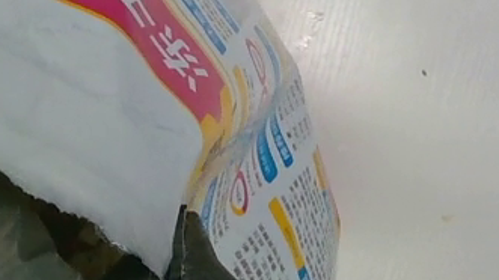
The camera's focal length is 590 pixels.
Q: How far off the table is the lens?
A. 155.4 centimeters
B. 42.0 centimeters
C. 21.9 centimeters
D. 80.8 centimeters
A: B
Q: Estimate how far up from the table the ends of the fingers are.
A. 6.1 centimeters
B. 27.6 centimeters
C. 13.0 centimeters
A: B
